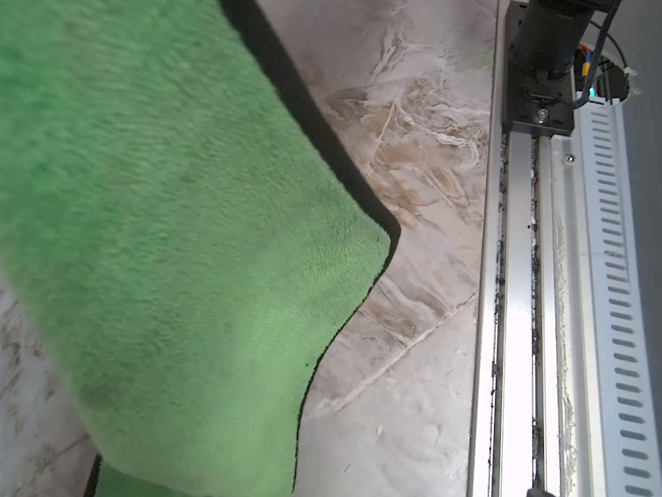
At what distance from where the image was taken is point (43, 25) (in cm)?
7.4

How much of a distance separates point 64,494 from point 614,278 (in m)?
0.420

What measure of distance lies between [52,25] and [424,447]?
255 mm

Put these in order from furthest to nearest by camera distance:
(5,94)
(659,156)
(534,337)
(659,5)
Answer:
(659,5), (659,156), (534,337), (5,94)

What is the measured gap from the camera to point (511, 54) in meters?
0.427

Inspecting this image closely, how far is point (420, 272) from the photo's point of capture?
12.26 inches

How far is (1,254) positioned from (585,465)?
1.001 ft

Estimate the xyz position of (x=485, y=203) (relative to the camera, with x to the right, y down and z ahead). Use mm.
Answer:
(143, -37, 346)

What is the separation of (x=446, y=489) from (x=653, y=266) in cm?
25.1

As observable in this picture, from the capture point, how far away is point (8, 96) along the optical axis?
7.5 cm

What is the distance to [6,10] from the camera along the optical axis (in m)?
0.071

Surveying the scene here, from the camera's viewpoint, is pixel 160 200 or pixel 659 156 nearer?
pixel 160 200

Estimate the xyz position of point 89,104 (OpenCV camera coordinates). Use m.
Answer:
(-0.044, -0.024, 0.081)

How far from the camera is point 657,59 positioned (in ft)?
1.451

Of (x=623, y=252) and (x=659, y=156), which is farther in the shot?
(x=659, y=156)

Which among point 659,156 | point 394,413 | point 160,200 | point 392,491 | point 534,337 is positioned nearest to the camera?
point 160,200

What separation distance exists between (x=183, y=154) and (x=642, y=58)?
0.567 m

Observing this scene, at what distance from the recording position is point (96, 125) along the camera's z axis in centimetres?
8.3

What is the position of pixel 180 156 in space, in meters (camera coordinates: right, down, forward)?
(-0.033, -0.019, 0.095)

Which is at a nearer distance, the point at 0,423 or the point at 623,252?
the point at 0,423

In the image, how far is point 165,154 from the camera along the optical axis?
9.3cm

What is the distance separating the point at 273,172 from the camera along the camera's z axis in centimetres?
11.3

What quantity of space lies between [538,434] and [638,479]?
0.222ft
